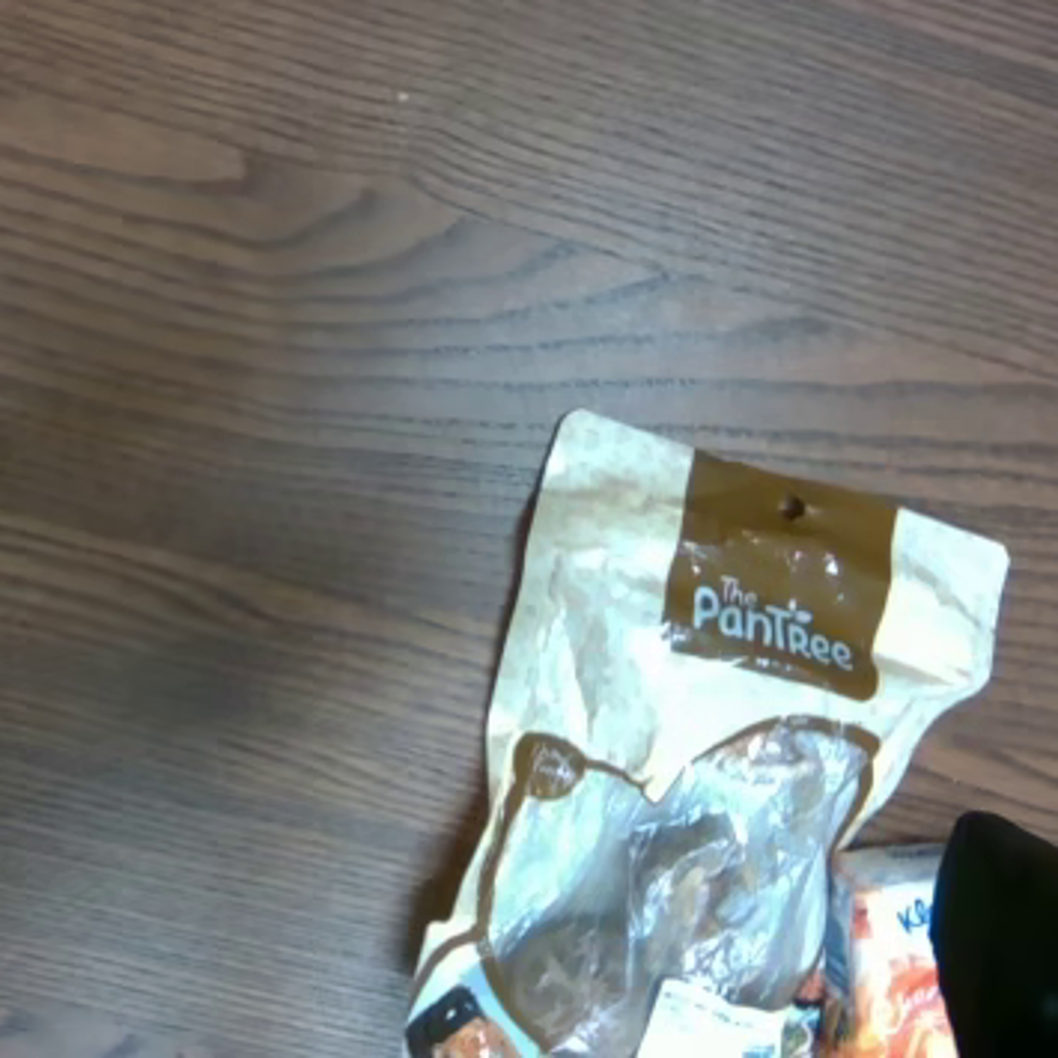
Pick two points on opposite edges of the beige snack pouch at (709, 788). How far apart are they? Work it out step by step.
Real size ≈ 12.7 cm
Endpoints: (487, 731), (856, 826)
Apparent size = √((856 − 487)² + (826 − 731)²) = 381 px
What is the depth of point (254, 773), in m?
0.31
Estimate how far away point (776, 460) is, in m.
0.31
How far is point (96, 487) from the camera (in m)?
0.30
